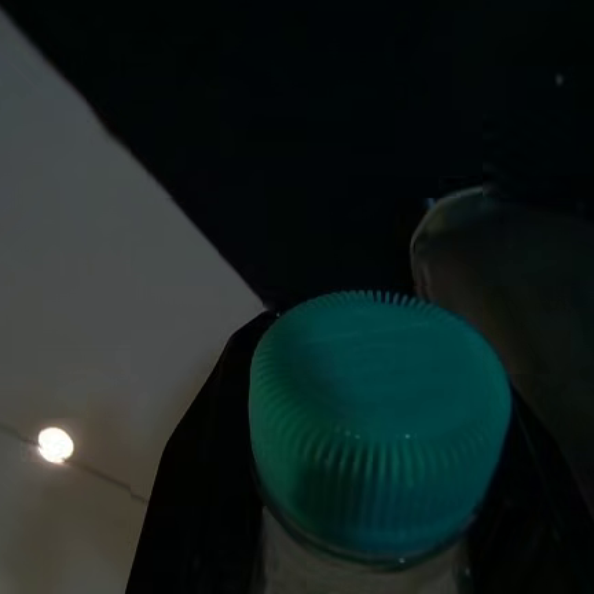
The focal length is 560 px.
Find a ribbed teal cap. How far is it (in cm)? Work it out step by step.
Location: (381, 398)
Opposite edges: (353, 551), (396, 297)
Size in pixels = √((396 - 353)² + (551 - 297)²) = 258 px
True size ≈ 3.2 cm
Depth = focal length · true size / size in pixels = 560 · 3.2 / 258 = 6.9 cm
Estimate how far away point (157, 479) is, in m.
0.07
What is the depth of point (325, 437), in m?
0.06
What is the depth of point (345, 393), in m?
0.06
